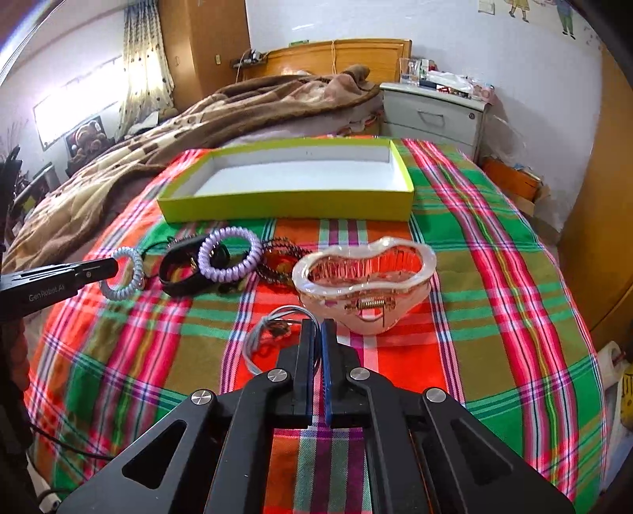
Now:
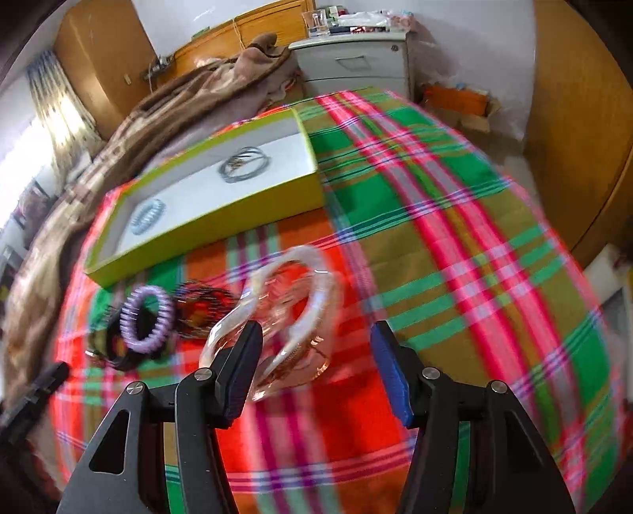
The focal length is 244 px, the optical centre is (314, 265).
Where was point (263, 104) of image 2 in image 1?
[343, 130]
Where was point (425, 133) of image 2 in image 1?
[488, 194]
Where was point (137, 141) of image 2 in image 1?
[223, 118]
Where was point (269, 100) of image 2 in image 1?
[349, 128]
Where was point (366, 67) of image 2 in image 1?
[441, 126]
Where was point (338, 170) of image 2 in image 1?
[419, 200]
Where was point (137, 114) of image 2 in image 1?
[219, 96]
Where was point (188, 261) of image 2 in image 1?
[276, 224]
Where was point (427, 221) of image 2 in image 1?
[481, 254]
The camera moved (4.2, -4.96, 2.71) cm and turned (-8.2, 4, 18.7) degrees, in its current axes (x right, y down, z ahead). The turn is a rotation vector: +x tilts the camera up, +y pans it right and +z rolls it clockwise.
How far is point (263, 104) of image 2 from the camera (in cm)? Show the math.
In image 1: (343, 130)
Lens distortion: too large to triangulate
Estimated depth ≈ 65.6 cm
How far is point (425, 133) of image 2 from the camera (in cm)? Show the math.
In image 1: (488, 194)
Lens distortion: too large to triangulate
Estimated depth ≈ 21.4 cm
